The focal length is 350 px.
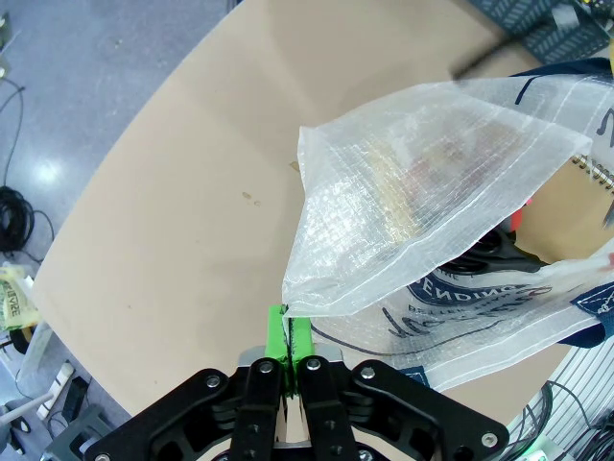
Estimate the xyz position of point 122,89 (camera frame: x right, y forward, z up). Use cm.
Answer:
(-80.5, 127.6, 63.1)

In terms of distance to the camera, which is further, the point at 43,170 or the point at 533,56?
the point at 43,170

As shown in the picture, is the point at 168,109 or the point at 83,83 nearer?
the point at 168,109

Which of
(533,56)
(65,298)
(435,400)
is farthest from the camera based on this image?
(65,298)

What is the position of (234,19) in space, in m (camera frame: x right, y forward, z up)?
(-0.086, 0.351, 0.254)

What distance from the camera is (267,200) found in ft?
1.159

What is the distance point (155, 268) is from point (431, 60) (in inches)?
15.21

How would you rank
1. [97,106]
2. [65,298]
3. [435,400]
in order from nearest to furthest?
[435,400]
[65,298]
[97,106]

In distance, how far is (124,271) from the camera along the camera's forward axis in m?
0.366

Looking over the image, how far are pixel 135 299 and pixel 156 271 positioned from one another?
46 millimetres

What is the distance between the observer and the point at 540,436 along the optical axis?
45.7 centimetres

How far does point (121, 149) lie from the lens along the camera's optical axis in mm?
362

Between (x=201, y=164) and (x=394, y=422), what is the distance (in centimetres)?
32.7

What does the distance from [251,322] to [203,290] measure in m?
0.062

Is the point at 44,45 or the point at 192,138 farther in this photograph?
the point at 44,45

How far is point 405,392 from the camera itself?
90 mm

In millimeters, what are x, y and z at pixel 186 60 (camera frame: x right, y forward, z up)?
(-141, 355, 203)

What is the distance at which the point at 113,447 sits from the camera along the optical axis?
0.216ft

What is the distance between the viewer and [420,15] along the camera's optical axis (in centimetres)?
33.7

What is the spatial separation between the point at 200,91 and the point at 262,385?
1.141 ft

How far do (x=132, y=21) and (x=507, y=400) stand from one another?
73.06 inches

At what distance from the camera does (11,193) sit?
1331 millimetres

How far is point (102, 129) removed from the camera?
1.287m
